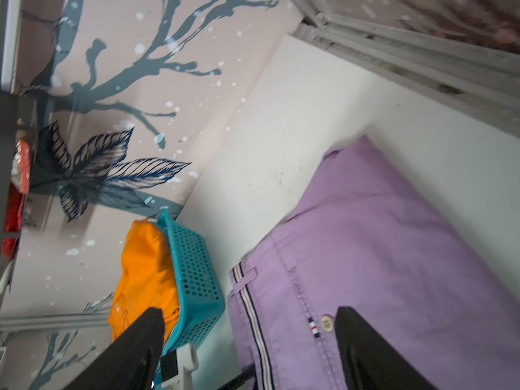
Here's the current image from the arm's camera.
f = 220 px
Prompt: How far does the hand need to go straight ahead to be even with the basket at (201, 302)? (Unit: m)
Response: 0.190 meters.

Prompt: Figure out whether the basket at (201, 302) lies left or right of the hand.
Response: Left.

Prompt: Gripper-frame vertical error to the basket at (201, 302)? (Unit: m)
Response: 0.231 meters down.

